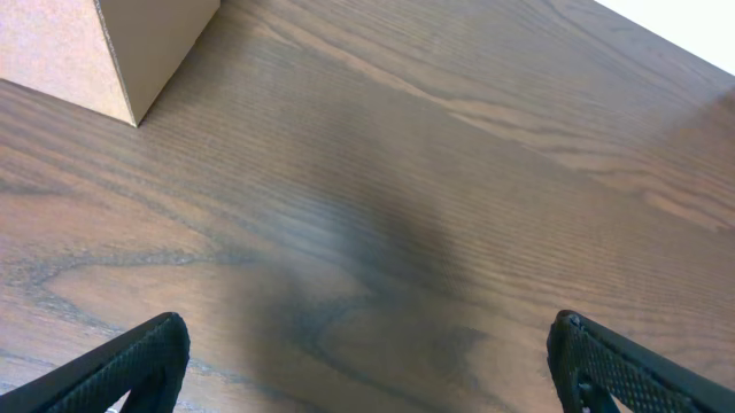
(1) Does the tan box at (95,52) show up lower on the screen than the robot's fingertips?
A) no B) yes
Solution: A
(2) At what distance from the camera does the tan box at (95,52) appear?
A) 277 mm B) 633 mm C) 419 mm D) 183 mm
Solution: D
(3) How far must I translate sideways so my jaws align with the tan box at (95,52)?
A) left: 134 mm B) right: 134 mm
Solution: A
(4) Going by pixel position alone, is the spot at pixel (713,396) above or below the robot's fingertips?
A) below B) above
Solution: A
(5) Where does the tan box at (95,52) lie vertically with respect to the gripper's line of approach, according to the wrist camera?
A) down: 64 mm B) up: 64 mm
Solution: B
